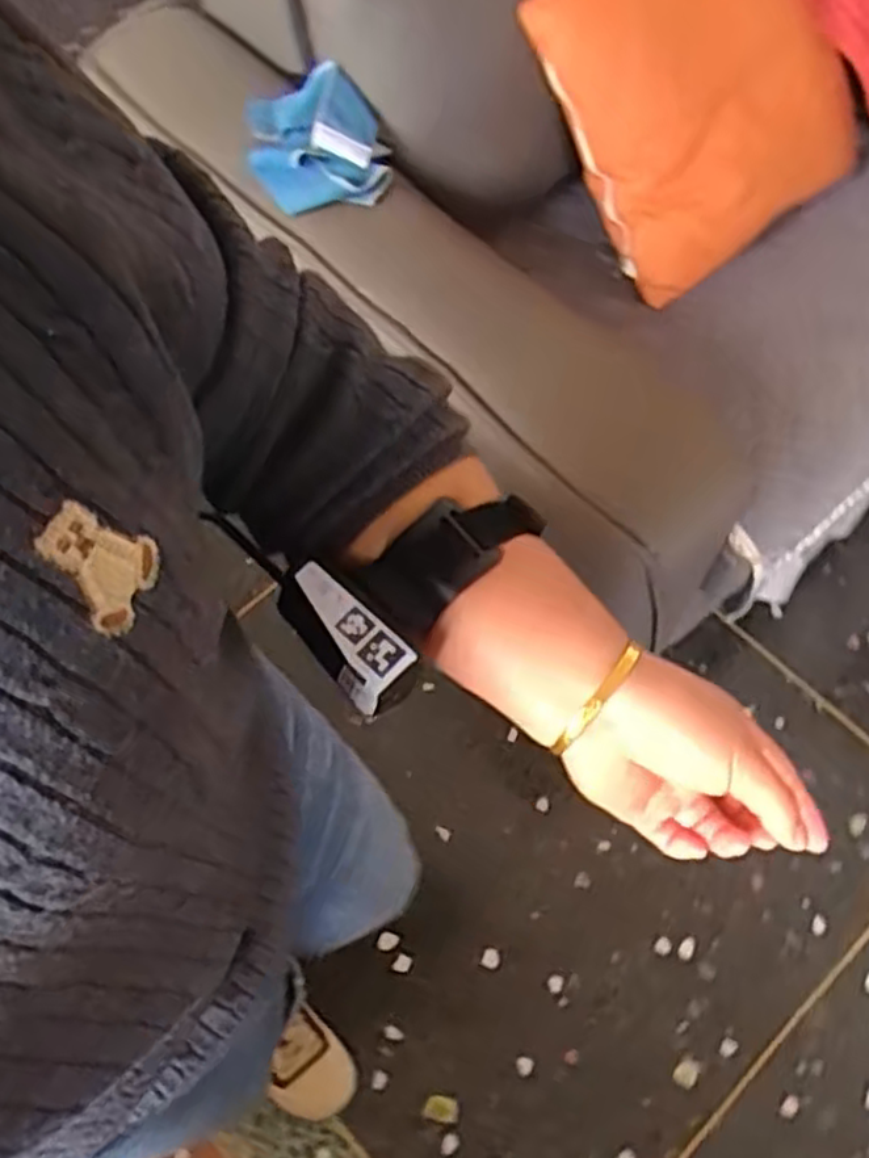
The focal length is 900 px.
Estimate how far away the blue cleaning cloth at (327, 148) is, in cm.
99.6
